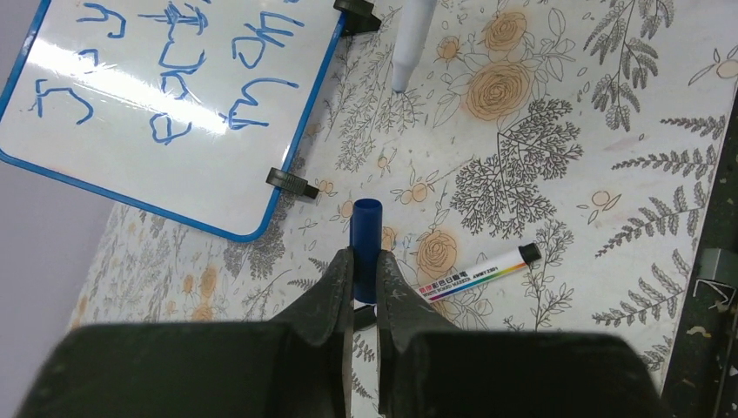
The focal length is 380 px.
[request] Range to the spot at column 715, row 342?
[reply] About 14 centimeters.
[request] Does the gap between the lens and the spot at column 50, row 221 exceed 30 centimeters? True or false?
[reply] True.
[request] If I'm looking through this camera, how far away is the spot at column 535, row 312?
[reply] About 18 centimeters.
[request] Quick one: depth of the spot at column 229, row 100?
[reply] About 29 centimeters.
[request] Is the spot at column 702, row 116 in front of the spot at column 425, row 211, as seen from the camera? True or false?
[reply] True.
